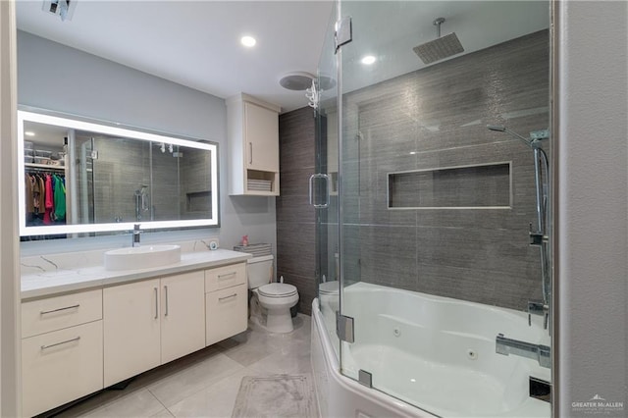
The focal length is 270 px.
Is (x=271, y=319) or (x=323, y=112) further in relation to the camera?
(x=271, y=319)

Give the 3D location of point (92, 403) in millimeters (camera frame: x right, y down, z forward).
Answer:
(-1368, 1204, 1678)

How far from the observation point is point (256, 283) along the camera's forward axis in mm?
2889

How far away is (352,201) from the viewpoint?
6.58 ft

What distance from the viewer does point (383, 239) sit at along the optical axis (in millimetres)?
2238

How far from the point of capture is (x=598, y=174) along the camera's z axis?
481 mm

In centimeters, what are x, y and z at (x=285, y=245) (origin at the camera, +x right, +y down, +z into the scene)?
(-35, 44, 324)

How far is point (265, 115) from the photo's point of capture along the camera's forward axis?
9.56 feet

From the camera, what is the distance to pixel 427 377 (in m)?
1.58

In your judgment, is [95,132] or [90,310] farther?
[95,132]

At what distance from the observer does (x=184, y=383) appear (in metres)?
1.88

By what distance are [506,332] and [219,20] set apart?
253 cm

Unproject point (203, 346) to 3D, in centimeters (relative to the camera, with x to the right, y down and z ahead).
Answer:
(-85, 106, 209)

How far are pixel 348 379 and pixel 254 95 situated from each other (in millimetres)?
2558

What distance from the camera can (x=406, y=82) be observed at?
206cm

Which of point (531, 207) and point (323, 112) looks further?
point (323, 112)

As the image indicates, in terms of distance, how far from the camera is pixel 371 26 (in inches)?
70.1

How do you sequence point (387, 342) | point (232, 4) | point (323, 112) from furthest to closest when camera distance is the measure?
1. point (323, 112)
2. point (387, 342)
3. point (232, 4)

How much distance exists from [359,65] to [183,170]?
1.82 metres

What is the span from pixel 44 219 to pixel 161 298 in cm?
92

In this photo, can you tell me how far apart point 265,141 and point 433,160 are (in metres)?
1.73

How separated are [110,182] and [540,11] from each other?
279 centimetres

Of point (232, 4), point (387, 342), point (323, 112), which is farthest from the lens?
point (323, 112)
